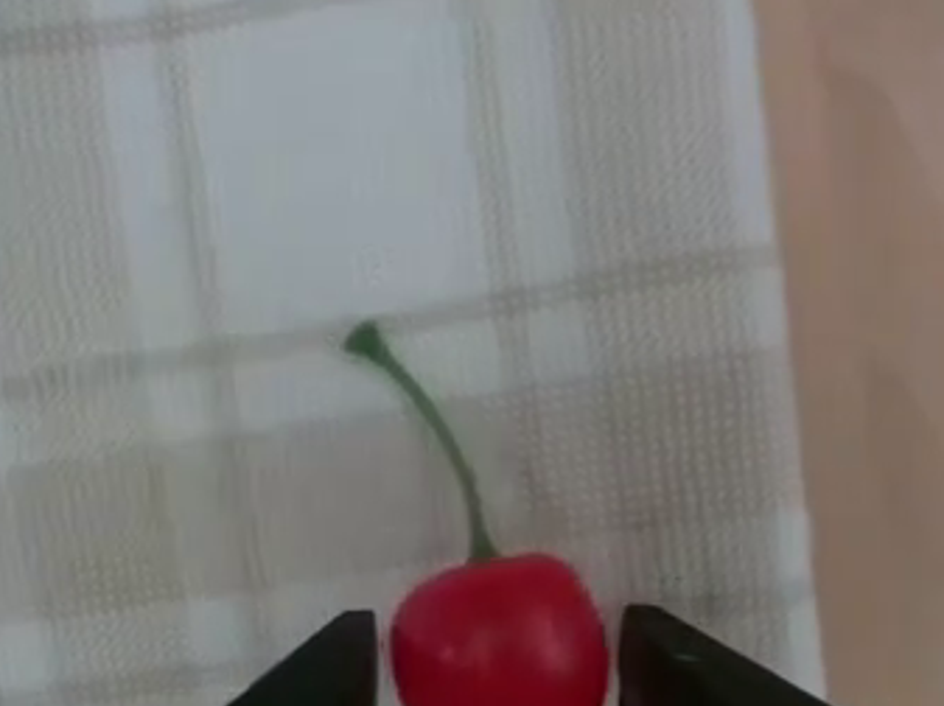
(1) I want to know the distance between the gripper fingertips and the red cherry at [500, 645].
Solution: 0.6 inches
